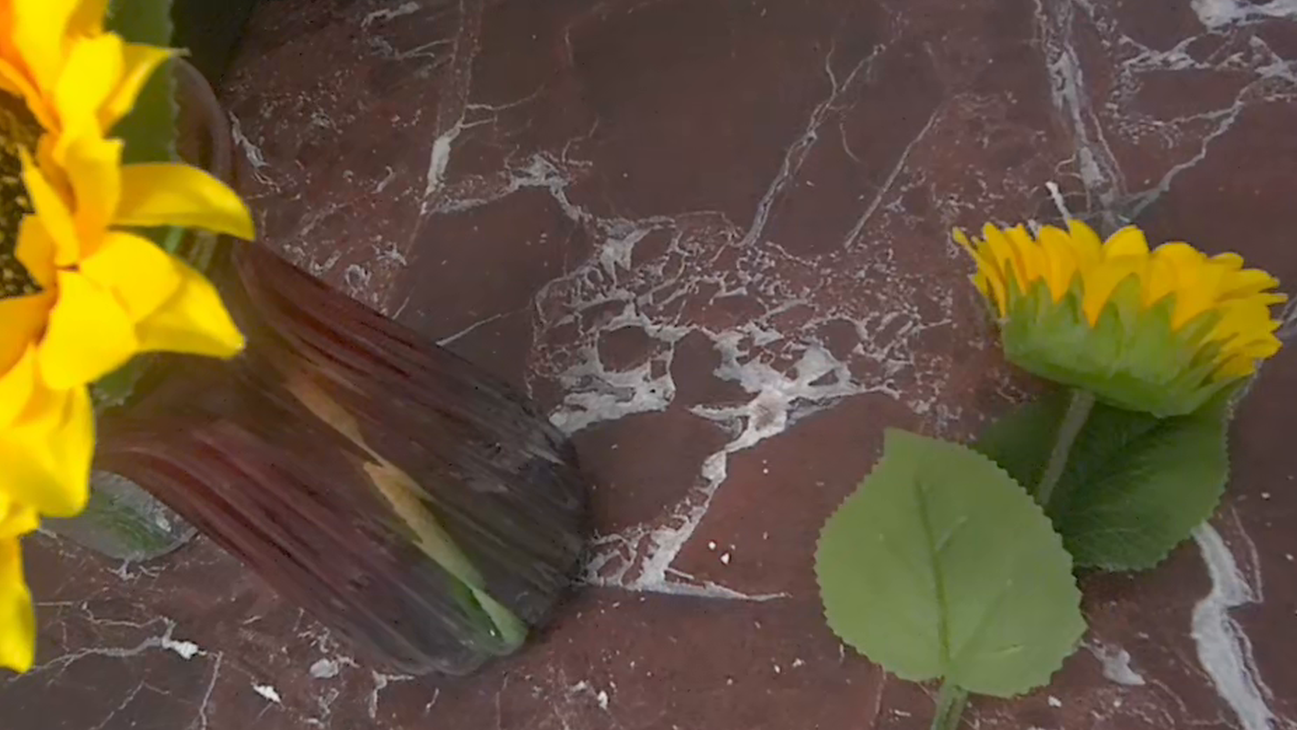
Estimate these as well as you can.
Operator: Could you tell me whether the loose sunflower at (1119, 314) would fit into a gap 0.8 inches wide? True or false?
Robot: false
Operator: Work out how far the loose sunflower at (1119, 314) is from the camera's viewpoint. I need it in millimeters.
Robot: Somewhere near 276 millimeters.
